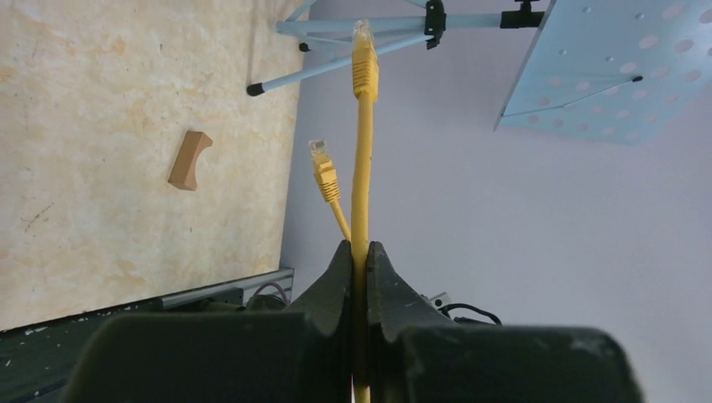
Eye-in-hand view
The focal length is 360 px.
The range from the camera to pixel (64, 304) is 34.5 centimeters.
Pixel (313, 217) has a depth from the camera of 83.0 centimeters.
The vector from pixel (313, 217) to pixel (539, 32) has a length of 55.7 centimeters.
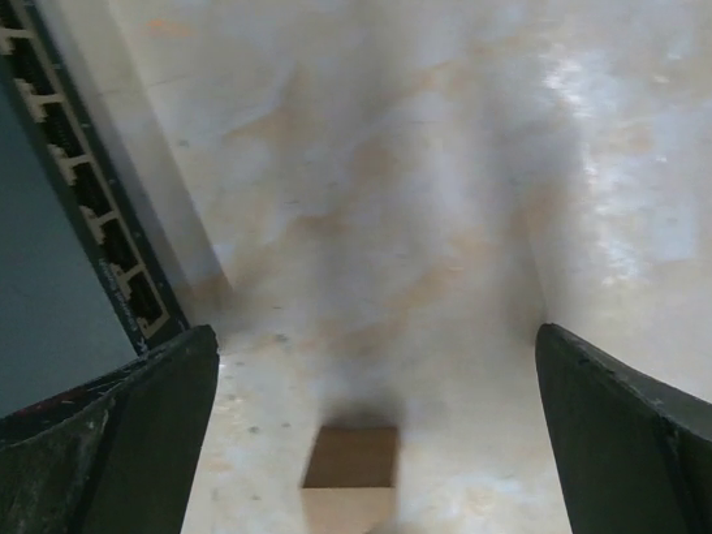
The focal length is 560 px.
The range from the camera to pixel (240, 275) is 15.5 centimeters.
Pixel (152, 3) has a depth from the camera of 13.4 centimeters.
The vector from pixel (152, 3) to pixel (152, 529) has a length of 11.5 centimeters.
